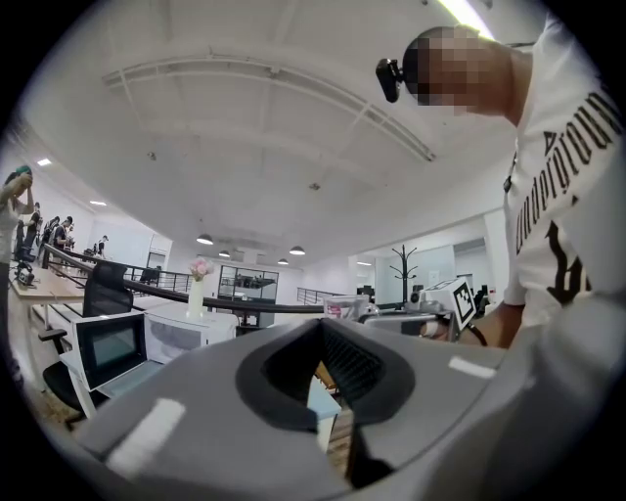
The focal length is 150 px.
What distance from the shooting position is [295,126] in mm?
2019

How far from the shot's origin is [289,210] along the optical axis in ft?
14.925

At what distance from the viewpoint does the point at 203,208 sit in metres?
4.238

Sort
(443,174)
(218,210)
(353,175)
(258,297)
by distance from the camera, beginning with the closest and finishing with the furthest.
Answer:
(443,174) → (353,175) → (218,210) → (258,297)

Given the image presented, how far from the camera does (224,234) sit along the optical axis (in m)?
5.562

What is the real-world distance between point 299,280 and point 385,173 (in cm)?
527.3

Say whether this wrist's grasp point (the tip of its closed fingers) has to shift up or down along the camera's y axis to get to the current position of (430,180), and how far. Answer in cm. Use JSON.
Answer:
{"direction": "up", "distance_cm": 125.1}

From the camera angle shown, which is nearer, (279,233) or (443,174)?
(443,174)

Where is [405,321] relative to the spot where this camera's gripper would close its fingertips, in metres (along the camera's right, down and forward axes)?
(0.116, 0.048, 0.062)

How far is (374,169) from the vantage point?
2788 mm

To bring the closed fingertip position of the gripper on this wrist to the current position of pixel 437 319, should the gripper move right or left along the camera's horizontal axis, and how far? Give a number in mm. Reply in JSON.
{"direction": "right", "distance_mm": 176}

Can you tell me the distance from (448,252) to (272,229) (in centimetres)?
580.9

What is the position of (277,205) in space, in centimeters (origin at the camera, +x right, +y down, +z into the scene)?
(-115.0, -128.6, 432.5)

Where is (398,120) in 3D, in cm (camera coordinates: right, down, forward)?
(116.9, -178.5, 151.2)

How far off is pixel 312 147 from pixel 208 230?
16.938ft

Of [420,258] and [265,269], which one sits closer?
[420,258]

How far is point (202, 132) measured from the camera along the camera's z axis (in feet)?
6.128

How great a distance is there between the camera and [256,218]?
4.925m

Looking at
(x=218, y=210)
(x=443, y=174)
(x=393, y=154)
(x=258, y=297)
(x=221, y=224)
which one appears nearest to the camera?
(x=443, y=174)

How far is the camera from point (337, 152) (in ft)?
8.078

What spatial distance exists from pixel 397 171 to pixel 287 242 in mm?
4900

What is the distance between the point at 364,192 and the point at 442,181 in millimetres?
1911

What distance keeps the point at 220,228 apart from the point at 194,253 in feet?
7.614

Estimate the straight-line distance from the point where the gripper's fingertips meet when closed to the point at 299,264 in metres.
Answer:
6.611

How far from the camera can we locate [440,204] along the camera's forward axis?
1926 millimetres

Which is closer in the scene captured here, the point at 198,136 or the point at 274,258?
the point at 198,136

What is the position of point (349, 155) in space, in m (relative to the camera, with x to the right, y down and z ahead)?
(0.666, -1.792, 2.524)
